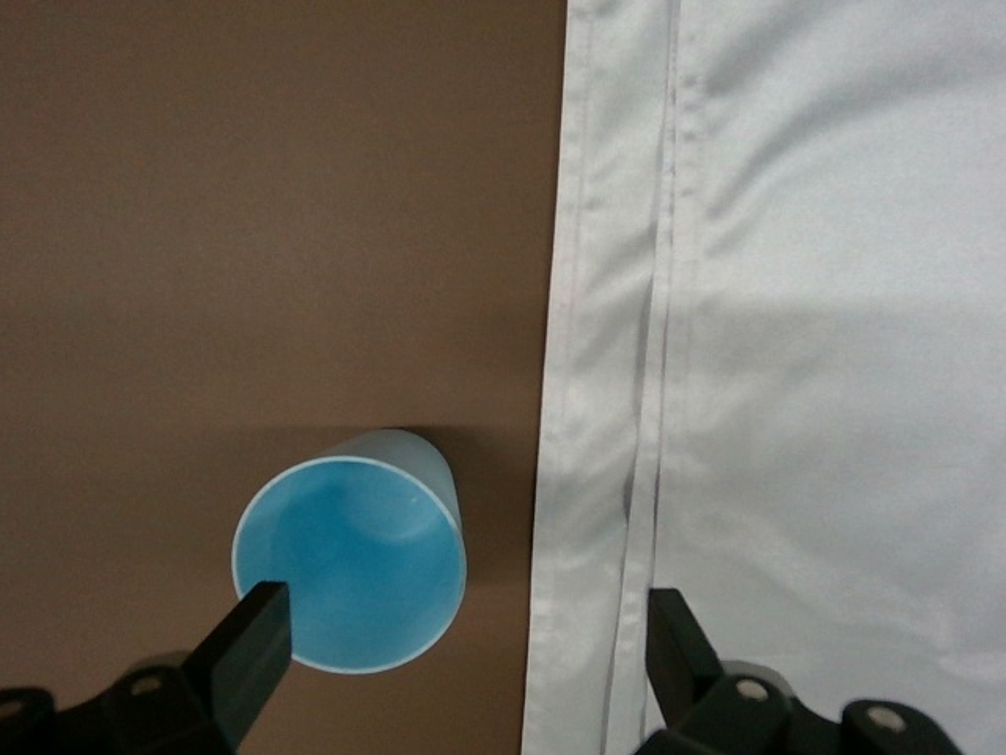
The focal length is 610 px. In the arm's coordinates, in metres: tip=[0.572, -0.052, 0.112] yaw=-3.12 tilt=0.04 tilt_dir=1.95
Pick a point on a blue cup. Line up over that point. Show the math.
Blue cup: at (357, 526)
Spot straight below the gripper: (482, 488)
Offset right in the image ~ -0.057 m
Offset up in the image ~ -0.017 m
Image right, in the arm's axes = (cos(yaw), sin(yaw)) = (cos(-3.12), sin(-3.12)) = (-1.000, -0.022)
Image up, in the arm's axes = (-sin(yaw), cos(yaw)) = (0.022, -1.000)
Move = offset right * image right + offset up * image up = -0.057 * (-1.000, -0.022) + (-0.017) * (0.022, -1.000) = (0.057, 0.018) m
Goal = tip + move = (0.572, -0.052) + (0.057, 0.018) = (0.629, -0.034) m
Length of the move = sqrt(0.057**2 + 0.018**2) = 0.060 m
Lined up already (within 0.02 m)? 0.060 >= 0.02, so no
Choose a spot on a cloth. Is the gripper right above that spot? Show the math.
Cloth: at (774, 409)
Spot straight below the gripper: (482, 488)
Offset right in the image ~ 0.133 m
Offset up in the image ~ 0.033 m
Image right, in the arm's axes = (cos(yaw), sin(yaw)) = (cos(-3.12), sin(-3.12)) = (-1.000, -0.022)
Image up, in the arm's axes = (-sin(yaw), cos(yaw)) = (0.022, -1.000)
Move = offset right * image right + offset up * image up = 0.133 * (-1.000, -0.022) + 0.033 * (0.022, -1.000) = (-0.132, -0.036) m
Goal = tip + move = (0.572, -0.052) + (-0.132, -0.036) = (0.440, -0.088) m
Length of the move = sqrt((-0.132)**2 + (-0.036)**2) = 0.137 m
Lined up (within 0.02 m)? 0.137 >= 0.02, so no
